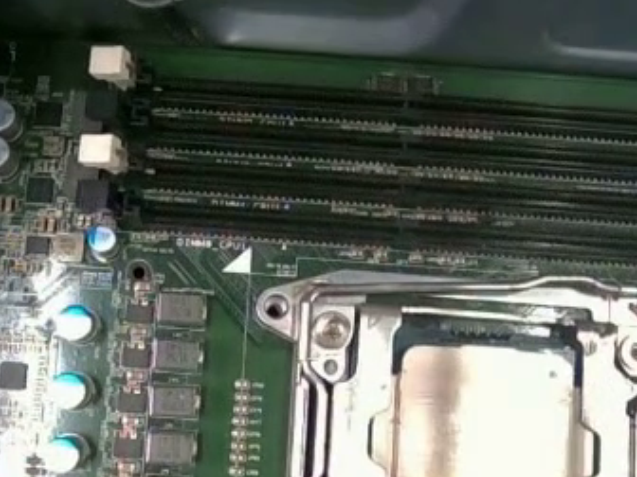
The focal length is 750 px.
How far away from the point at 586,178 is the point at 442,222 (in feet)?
0.123

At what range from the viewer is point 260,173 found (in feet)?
0.588

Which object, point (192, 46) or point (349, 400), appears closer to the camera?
point (349, 400)

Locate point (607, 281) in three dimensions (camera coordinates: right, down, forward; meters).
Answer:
(0.068, 0.010, 0.185)

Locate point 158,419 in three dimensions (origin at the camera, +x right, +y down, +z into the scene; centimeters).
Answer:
(-3.6, 4.1, 16.6)

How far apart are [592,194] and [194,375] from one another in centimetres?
10.4

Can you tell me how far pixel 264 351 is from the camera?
0.174m

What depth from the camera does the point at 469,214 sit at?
186 millimetres

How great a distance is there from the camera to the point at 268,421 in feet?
0.560

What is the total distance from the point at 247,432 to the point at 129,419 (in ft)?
0.089

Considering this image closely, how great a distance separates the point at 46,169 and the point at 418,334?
96 millimetres

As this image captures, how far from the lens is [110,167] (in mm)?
163

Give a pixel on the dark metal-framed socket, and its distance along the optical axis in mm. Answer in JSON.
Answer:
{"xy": [321, 402], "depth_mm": 168}

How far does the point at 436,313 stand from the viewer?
0.176 m

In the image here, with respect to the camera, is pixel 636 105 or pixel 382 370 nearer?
pixel 382 370

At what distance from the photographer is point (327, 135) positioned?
184 millimetres

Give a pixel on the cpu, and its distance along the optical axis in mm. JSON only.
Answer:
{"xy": [478, 449], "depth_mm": 167}

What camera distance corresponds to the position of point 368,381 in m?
0.169
